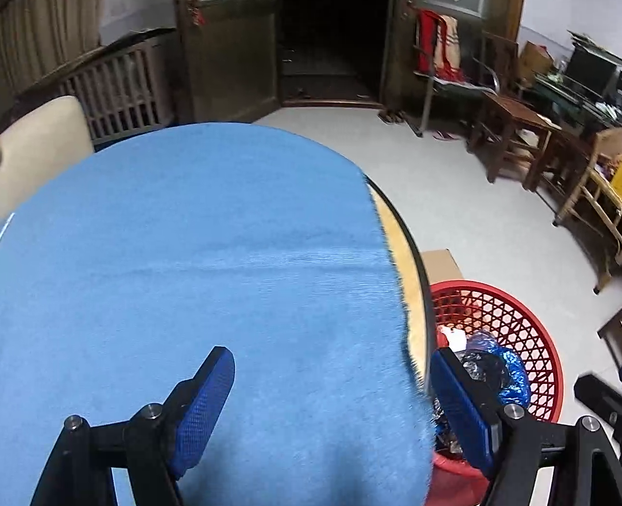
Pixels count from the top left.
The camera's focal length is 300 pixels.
Determine whether the blue cloth @ 185,279 is positioned farther from the camera than the point at 516,233. Answer yes or no.
Answer:
No.
Estimate how far the point at 347,305 lies from the blue cloth @ 185,279 in the physical scene.
Answer:
6.4 inches.
Compute the depth of the point at 376,467 in camera coordinates.
Answer:
6.3 inches.
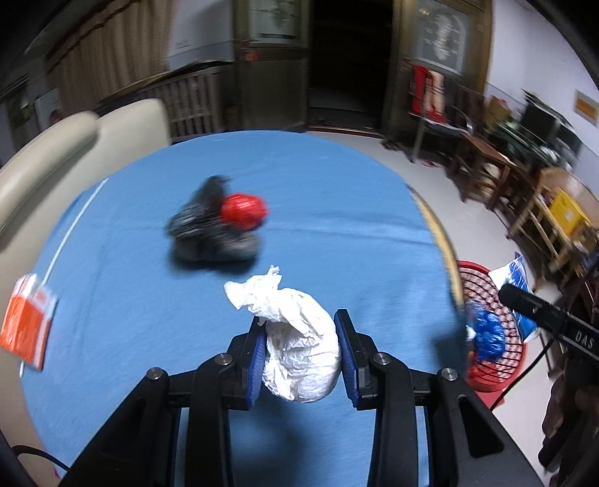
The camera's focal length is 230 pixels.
Determine whether the point at 143,180 is positioned farther from the camera than the table @ 337,209. Answer yes or no.
Answer:
Yes.
Estimate how far the table @ 337,209 lies from the point at 143,180 in the physical scene.
Answer:
17.4 inches.
Compute the depth of the tissue @ 299,356 in camera coordinates.
Answer:
3.5 inches.
